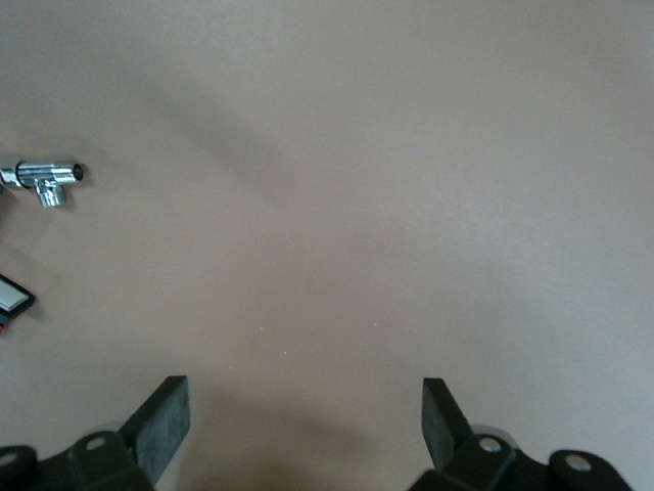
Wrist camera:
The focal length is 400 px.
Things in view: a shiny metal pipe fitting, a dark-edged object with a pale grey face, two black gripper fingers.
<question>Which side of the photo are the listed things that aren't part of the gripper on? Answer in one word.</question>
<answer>Left</answer>
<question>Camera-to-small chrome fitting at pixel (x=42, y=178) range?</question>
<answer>32.9 centimeters</answer>
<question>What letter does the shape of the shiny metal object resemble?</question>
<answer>The letter T</answer>
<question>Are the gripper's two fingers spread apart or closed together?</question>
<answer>Spread apart</answer>
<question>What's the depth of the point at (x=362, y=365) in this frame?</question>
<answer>40.8 centimeters</answer>
